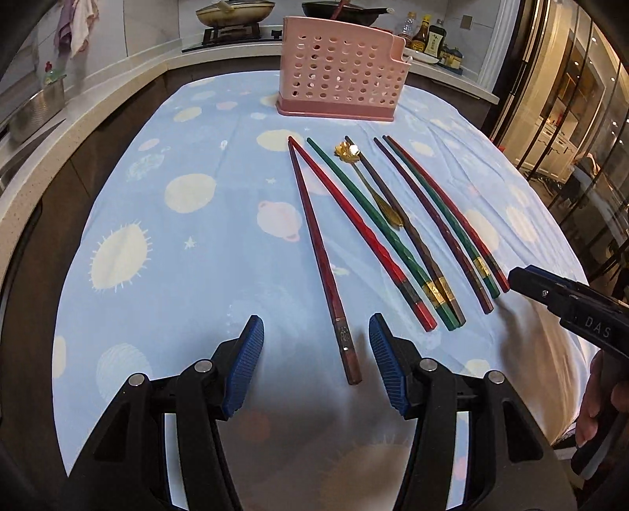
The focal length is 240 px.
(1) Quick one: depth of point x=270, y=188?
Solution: 19.8 cm
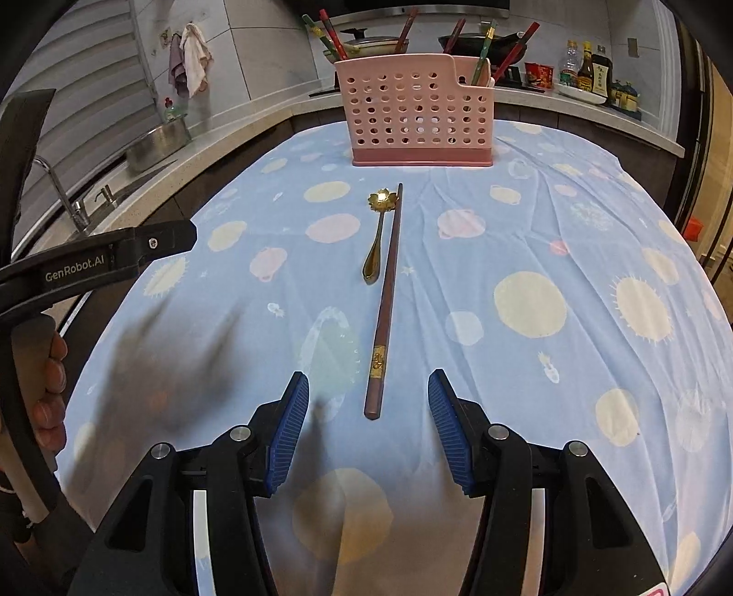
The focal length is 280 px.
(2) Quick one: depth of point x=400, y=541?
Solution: 8.9 cm
